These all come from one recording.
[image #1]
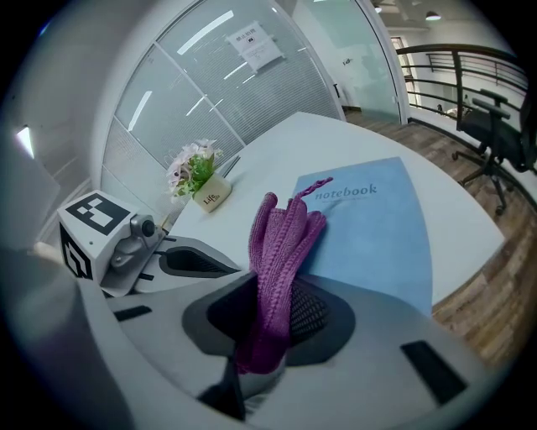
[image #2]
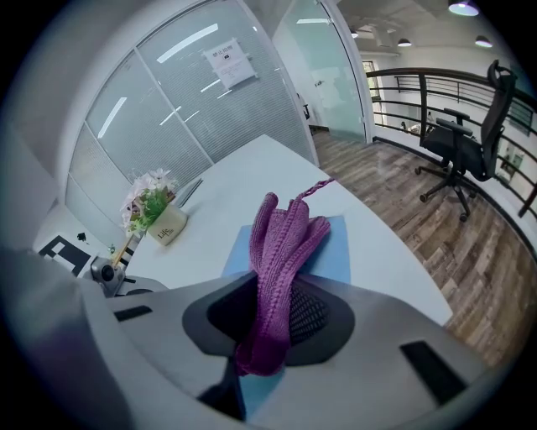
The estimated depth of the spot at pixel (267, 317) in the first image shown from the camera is 0.078 meters.
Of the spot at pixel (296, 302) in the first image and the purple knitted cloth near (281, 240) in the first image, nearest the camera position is the spot at pixel (296, 302) in the first image.
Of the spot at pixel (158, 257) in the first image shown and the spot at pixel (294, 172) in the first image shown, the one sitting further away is the spot at pixel (294, 172) in the first image shown.
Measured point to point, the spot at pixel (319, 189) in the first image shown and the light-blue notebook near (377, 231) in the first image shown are 0.090 meters apart.
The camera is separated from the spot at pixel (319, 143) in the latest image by 2.127 meters.
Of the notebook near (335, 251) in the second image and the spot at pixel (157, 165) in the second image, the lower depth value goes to the notebook near (335, 251) in the second image.
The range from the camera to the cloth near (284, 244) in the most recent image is 0.098 meters.
